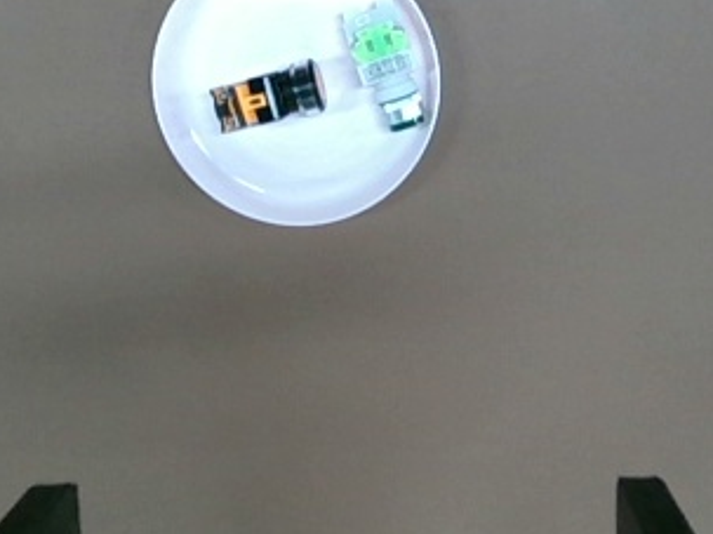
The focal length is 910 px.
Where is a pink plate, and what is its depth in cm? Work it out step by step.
Position in the image: (300, 187)
Edge pixels: (151, 82), (441, 82)
Apparent size = 441 - 151 = 290 px
Physical size ≈ 18.5 cm
Distance from the camera = focal length × physical size / apparent size = 910 × 18.5 / 290 = 58.1 cm
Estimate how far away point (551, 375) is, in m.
0.629
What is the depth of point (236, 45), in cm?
59.0
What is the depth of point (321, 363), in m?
0.631
